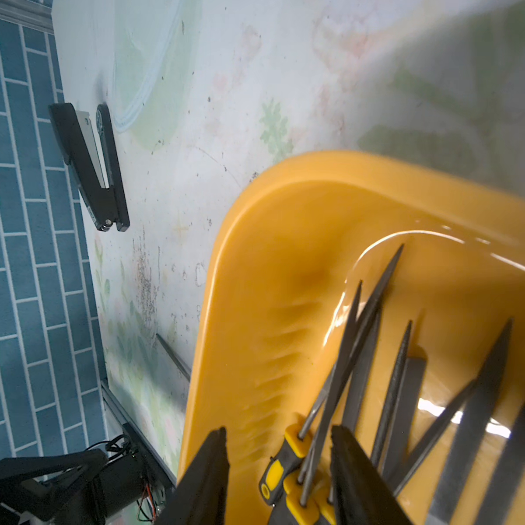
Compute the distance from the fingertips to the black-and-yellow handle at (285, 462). around 3.5 inches
